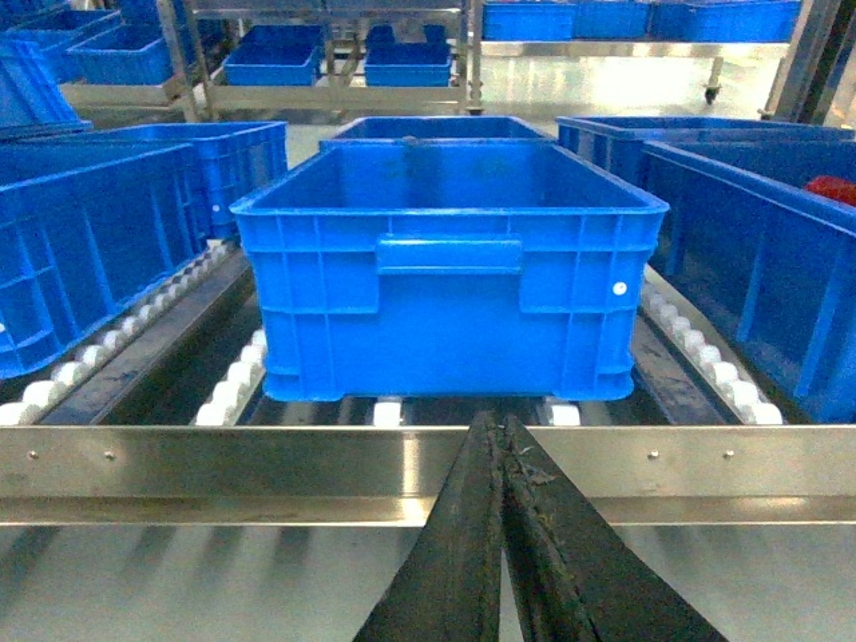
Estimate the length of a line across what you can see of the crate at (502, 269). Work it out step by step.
Physical size ≈ 28.9 cm
Endpoints: (255, 271), (642, 269)
Apparent size = √((642 - 255)² + (271 - 269)²) = 387 px
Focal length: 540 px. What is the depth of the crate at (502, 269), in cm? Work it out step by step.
Distance from the camera = focal length × physical size / apparent size = 540 × 28.9 / 387 = 40.3 cm
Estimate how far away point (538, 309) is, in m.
0.396
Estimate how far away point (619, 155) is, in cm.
80.4
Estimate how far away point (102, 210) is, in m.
0.574
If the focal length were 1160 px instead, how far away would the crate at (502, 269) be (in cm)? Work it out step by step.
Distance from the camera = focal length × physical size / apparent size = 1160 × 28.9 / 387 = 86.6 cm
